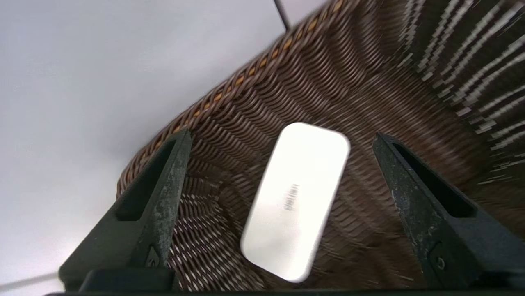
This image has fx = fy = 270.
### To grab the dark brown basket @ (403, 69), should the gripper move toward the left or right side of the image?
right

### Which half of a non-mirrored copy of this photo contains the part of the dark brown basket @ (403, 69), left or right?
right

